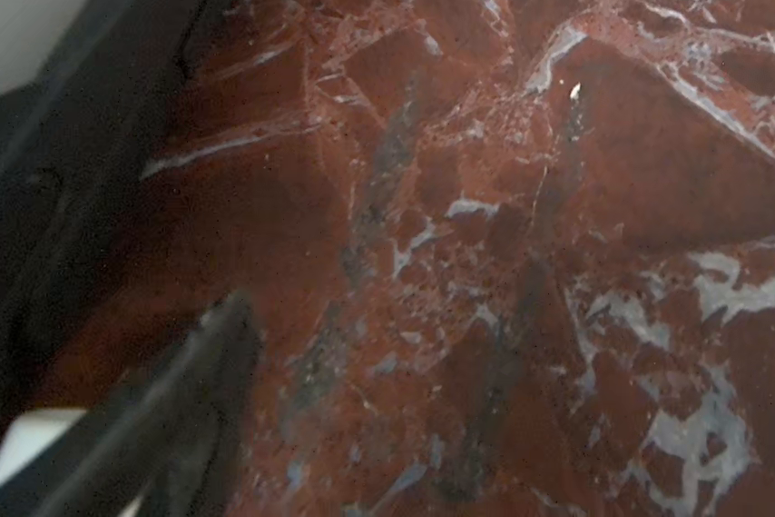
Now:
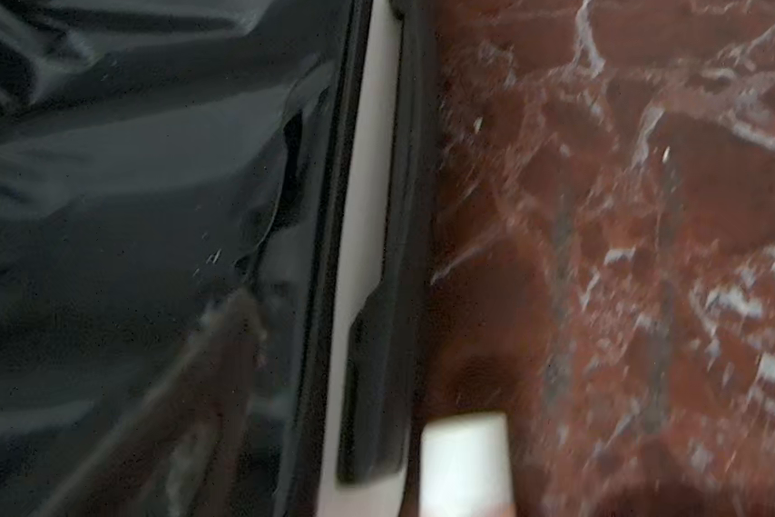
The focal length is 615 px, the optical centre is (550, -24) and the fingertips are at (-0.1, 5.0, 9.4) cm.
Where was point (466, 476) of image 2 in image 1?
out of view
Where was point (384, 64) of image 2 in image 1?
out of view
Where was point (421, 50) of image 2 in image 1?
out of view
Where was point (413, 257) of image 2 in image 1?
[110, 70]
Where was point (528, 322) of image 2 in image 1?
[296, 274]
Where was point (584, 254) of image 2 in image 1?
[419, 194]
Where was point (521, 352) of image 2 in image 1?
[268, 321]
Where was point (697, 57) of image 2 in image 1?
out of view
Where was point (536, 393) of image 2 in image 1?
[272, 396]
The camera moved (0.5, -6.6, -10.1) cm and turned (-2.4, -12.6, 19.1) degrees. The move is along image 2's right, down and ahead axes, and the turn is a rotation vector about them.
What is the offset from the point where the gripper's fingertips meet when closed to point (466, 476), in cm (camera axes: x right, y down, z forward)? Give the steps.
In image 1: out of view, so can't triangulate
Estimated depth ≈ 22.1 cm
Right of the camera ≈ -3.0 cm
Down from the camera ≈ 16.8 cm
Offset = (right, down, depth) − fingertips = (-3.0, 16.8, 22.1) − (-0.1, 5.0, 9.4) = (-2.9, 11.8, 12.7) cm
Would the fingertips close on that exact spot? no
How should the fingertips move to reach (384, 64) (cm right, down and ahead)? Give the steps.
In image 1: out of view, so can't triangulate
Estimated depth ≈ 27.5 cm
Right of the camera ≈ -7.4 cm
Down from the camera ≈ 3.7 cm
Offset = (right, down, depth) − fingertips = (-7.4, 3.7, 27.5) − (-0.1, 5.0, 9.4) = (-7.3, -1.3, 18.1) cm
Would the fingertips close on that exact spot? no
